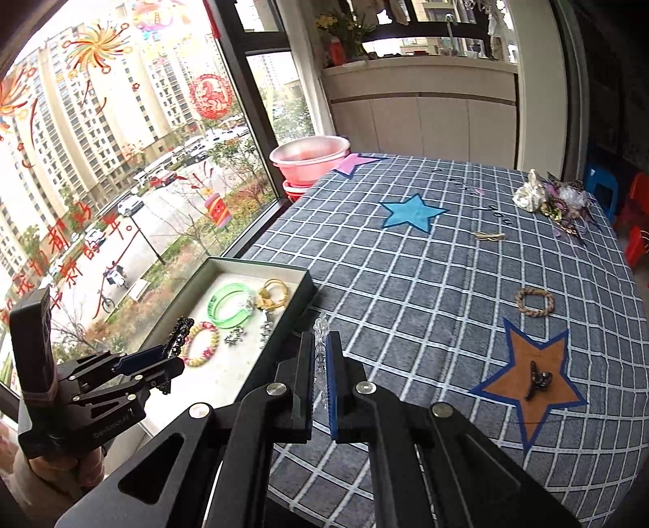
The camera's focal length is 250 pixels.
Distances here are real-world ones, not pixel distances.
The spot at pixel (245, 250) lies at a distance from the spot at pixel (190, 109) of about 29 inches.
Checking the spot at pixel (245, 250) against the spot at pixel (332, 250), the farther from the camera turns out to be the spot at pixel (245, 250).
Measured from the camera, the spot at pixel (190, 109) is 31 inches away.
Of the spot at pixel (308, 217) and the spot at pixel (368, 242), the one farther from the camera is the spot at pixel (308, 217).
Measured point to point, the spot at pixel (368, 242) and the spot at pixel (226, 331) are 10 inches apart.
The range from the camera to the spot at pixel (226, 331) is 13 inches.
